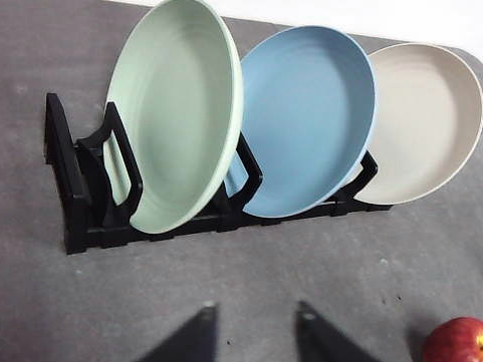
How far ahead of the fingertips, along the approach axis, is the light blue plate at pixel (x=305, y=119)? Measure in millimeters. 364
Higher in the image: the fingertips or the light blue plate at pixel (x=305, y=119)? the light blue plate at pixel (x=305, y=119)
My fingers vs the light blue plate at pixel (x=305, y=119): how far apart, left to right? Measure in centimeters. right 5.0
